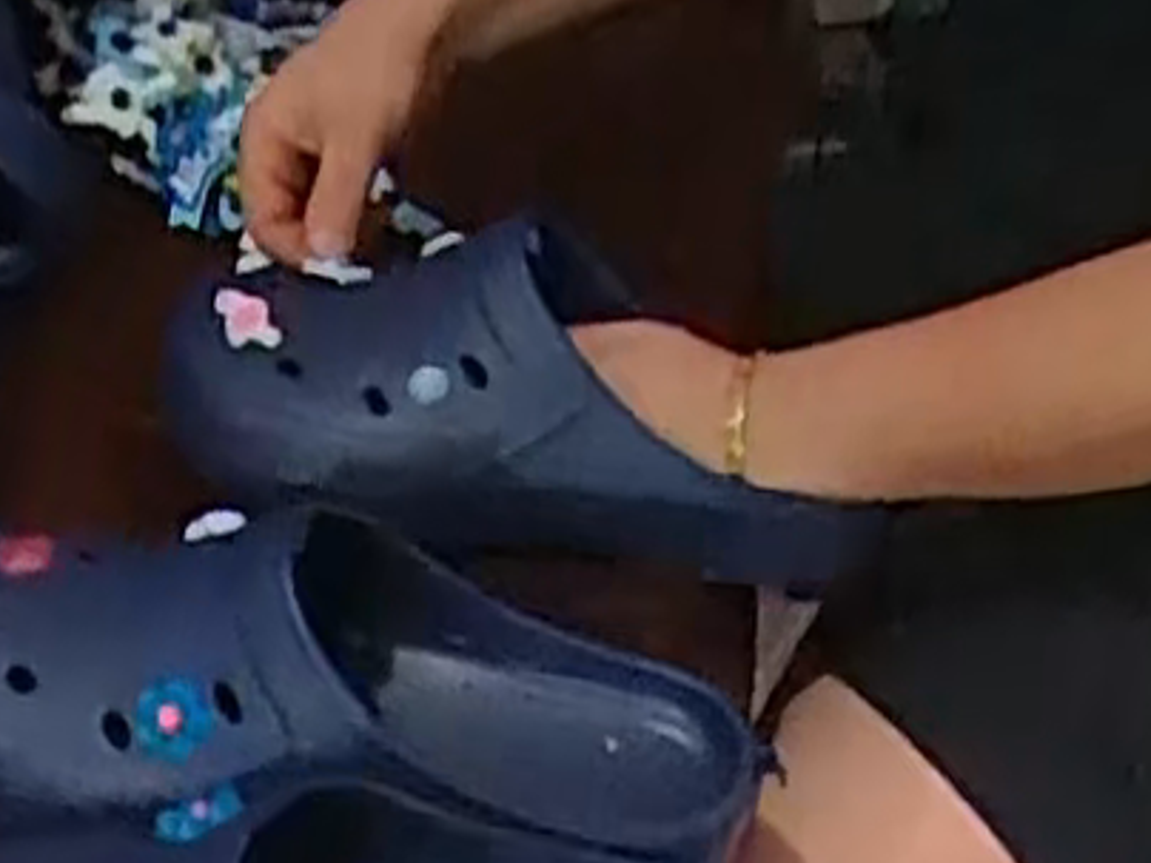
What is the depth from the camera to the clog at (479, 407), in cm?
71.8
